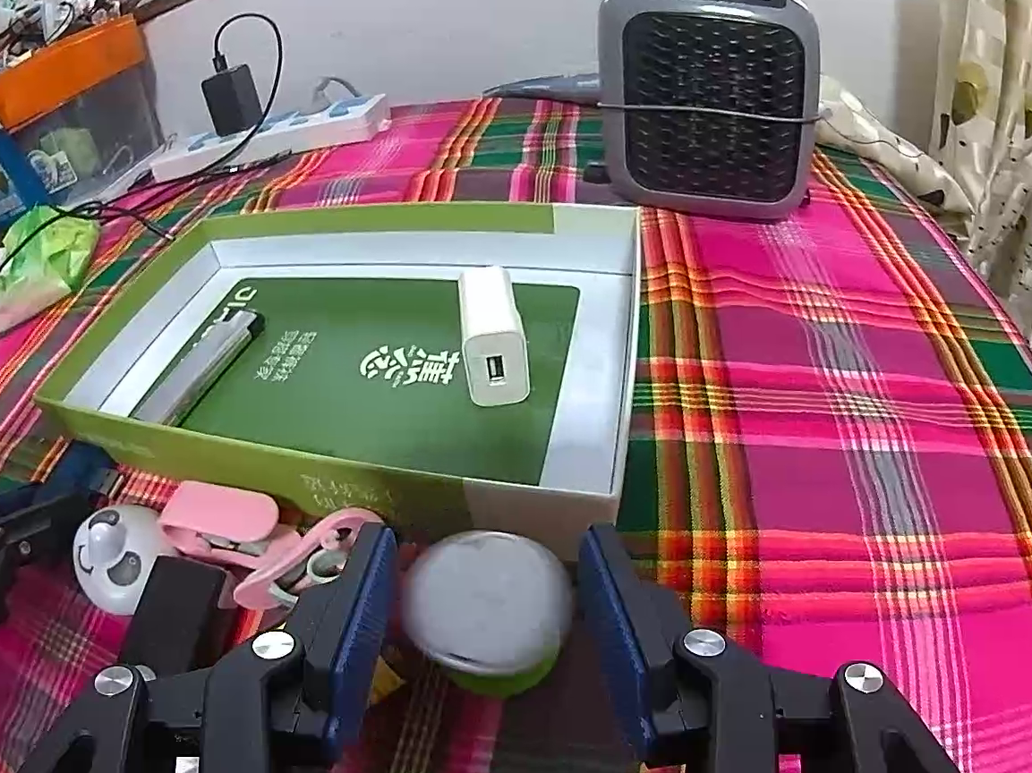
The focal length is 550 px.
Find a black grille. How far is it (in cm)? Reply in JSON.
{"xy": [702, 61], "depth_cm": 21.6}
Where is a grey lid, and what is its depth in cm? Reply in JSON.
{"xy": [483, 598], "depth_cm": 11.1}
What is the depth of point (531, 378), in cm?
20.3
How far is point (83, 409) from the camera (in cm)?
17.3
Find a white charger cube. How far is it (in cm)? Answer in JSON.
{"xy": [493, 339], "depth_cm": 17.5}
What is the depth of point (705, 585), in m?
0.14
